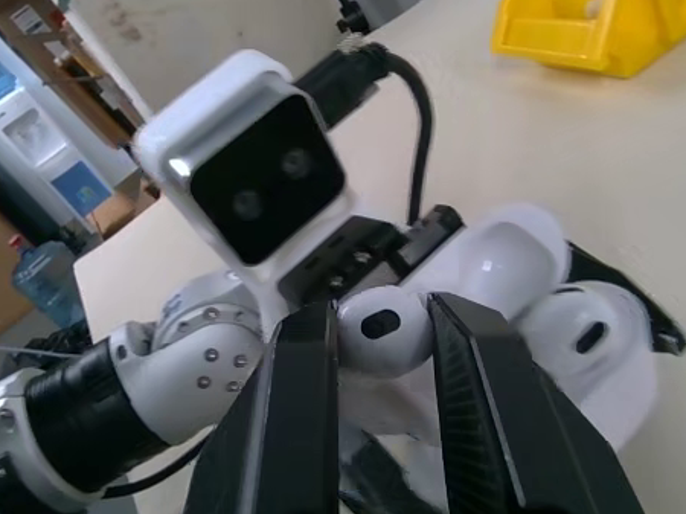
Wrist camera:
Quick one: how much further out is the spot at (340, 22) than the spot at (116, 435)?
0.74 m
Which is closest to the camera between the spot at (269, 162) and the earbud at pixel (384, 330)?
the earbud at pixel (384, 330)
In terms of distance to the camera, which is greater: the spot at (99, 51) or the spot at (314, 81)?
the spot at (99, 51)
